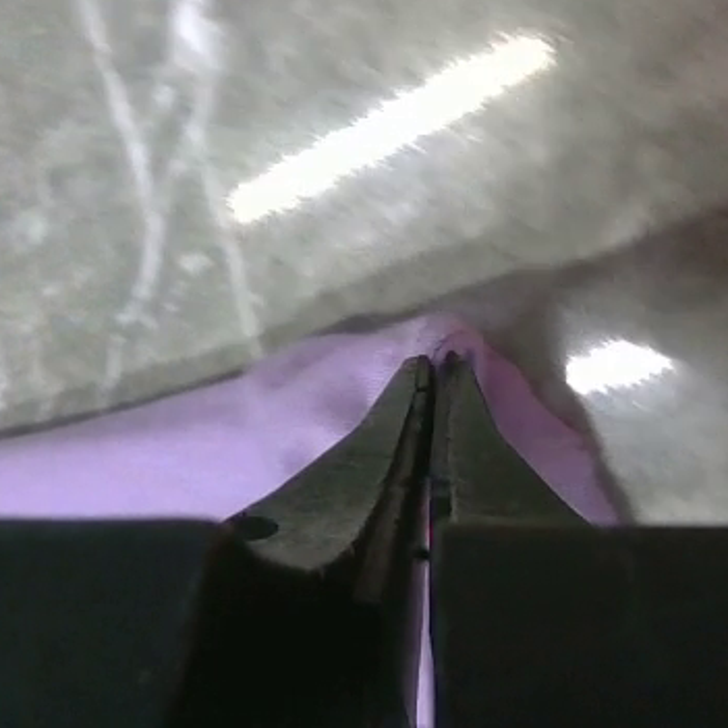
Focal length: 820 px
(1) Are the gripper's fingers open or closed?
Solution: Closed or nearly closed
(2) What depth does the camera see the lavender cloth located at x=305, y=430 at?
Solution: Looks like 20.1 cm.
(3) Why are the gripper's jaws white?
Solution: They aren't white; the gripper's jaws are dark grey and black.
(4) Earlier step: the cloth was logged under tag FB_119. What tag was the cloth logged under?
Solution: The cloth was logged under tag FB_119.
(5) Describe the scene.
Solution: A dark gripper with two tapered fingers reaches up from the bottom of the view, its tips at the edge of a purplish-pink cloth. The cloth lies on a shiny grey surface with bright light reflections. Pale streaks run across the surface at the upper left.
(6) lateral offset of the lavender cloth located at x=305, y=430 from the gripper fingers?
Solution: 3.4 cm to the left, roughly.
